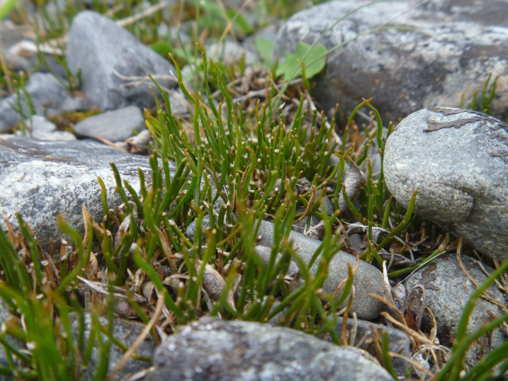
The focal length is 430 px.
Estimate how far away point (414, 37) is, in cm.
20.1
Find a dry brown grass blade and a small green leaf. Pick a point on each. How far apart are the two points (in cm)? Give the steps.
Dry brown grass blade: at (346, 317), depth ≈ 12.1 cm
Small green leaf: at (298, 61), depth ≈ 21.3 cm
Difference in the image plane ≈ 9.9 cm
Depth difference = 21.3 − 12.1 = 9.2 cm
Total distance = √(difference in the image plane² + depth difference²) = √(9.9² + 9.2²) = 13.5 cm
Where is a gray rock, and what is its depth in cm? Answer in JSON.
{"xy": [336, 271], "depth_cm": 13.3}
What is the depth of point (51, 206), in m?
0.133
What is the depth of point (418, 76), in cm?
19.7
